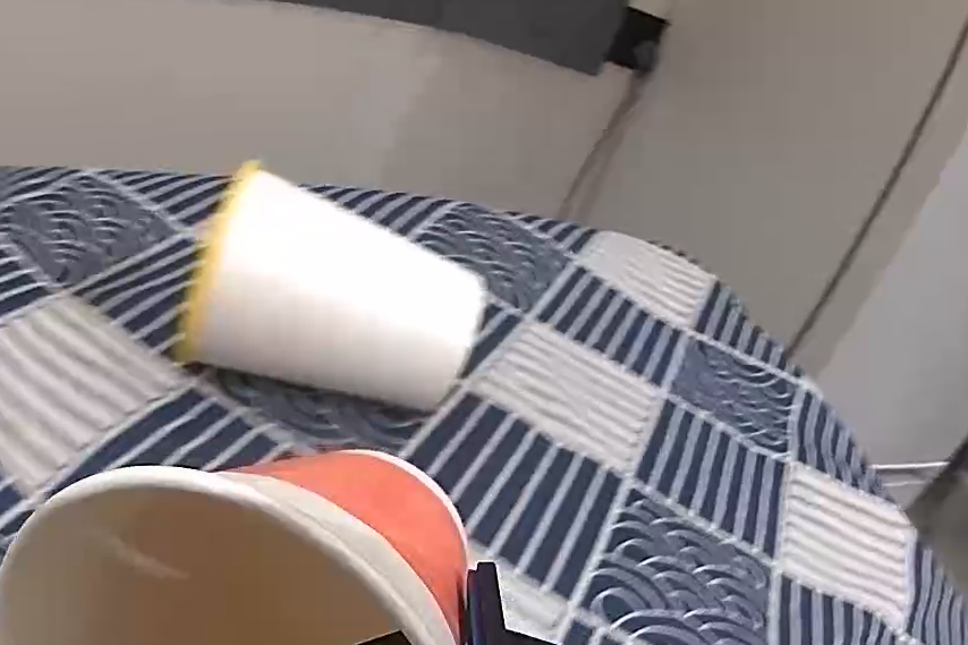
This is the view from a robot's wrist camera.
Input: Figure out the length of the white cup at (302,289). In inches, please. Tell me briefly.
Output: Looks like 4in.
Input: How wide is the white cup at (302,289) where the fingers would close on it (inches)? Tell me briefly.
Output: I'd put it at 2in.
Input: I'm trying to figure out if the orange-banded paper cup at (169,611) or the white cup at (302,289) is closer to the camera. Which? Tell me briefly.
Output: The orange-banded paper cup is closest.
